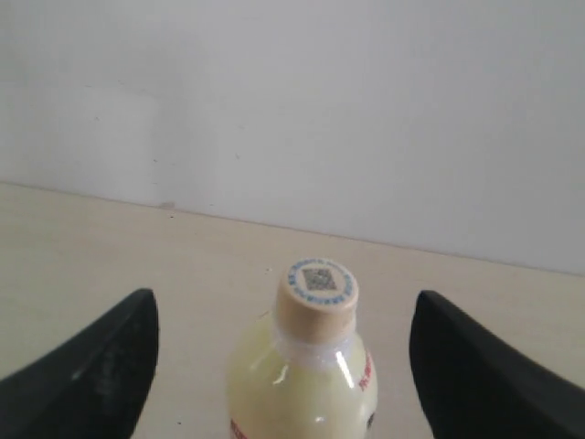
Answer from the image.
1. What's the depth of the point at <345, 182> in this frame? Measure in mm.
roughly 519 millimetres
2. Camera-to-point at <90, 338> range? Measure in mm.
roughly 89 millimetres
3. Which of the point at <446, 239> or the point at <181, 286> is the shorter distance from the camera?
the point at <181, 286>
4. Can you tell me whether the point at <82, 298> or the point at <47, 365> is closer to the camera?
the point at <47, 365>
